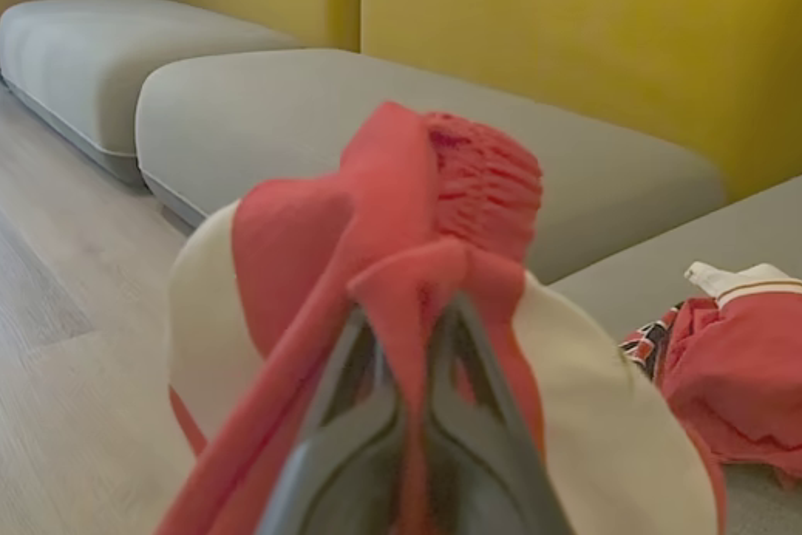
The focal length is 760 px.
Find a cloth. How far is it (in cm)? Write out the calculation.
Location: (791, 362)
Edge pixels: (761, 462), (800, 281)
Apparent span = sqrt((800 - 761)^2 + (462 - 281)^2) = 185 px
Physical span ≈ 11.5 cm
Depth = focal length * physical span / apparent span = 760 * 11.5 / 185 = 47.2 cm
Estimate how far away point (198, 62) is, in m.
1.604
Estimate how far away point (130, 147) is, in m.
1.766
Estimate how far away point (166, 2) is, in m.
2.343
